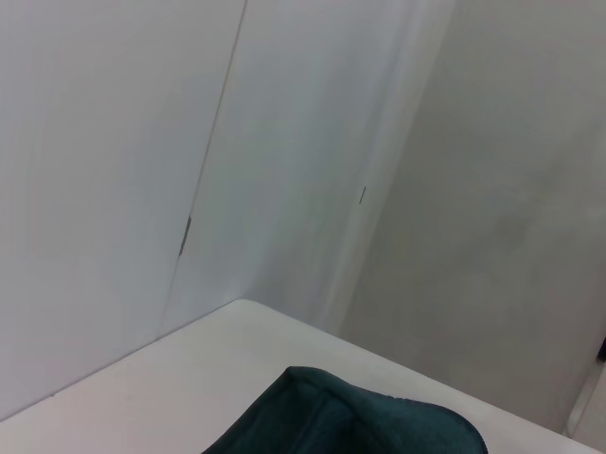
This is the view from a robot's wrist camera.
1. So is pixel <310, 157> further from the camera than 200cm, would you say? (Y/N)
N
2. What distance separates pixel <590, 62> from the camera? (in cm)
146.1cm
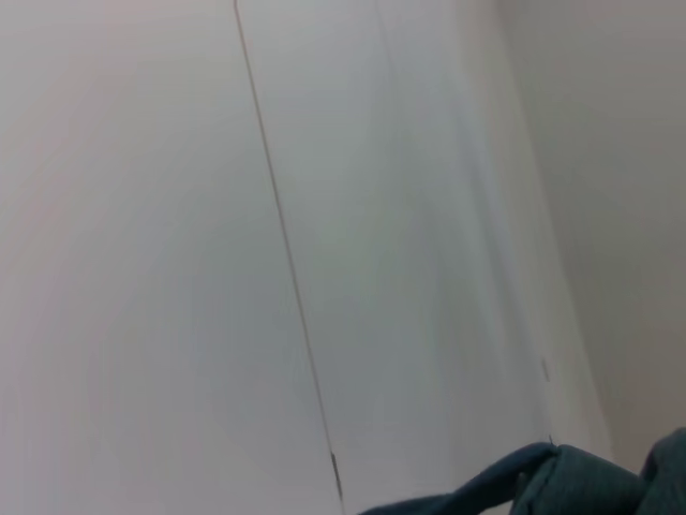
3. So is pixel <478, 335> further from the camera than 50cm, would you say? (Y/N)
Y
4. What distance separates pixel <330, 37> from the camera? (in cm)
88.8cm
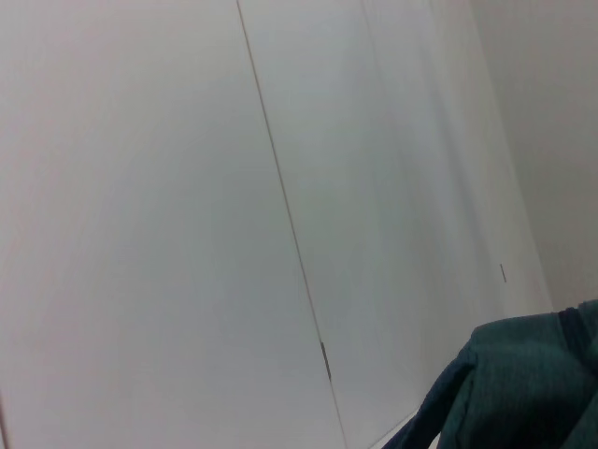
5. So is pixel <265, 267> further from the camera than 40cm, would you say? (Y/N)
Y
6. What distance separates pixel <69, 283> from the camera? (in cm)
44.4cm
